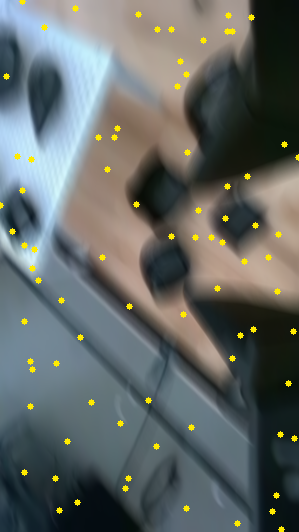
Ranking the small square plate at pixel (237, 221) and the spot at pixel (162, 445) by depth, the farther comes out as the spot at pixel (162, 445).
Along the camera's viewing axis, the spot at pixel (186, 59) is 15.1 in out.
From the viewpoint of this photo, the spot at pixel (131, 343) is 61.5 in away.
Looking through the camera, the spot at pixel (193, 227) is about 16.6 in away.
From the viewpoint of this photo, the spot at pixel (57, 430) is 81.1 in away.
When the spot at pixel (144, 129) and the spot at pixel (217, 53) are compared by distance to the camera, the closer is the spot at pixel (217, 53).
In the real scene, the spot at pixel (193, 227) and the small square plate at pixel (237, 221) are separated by 2.8 in, point to point.
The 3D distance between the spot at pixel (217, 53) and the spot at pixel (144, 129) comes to 5.6 in.
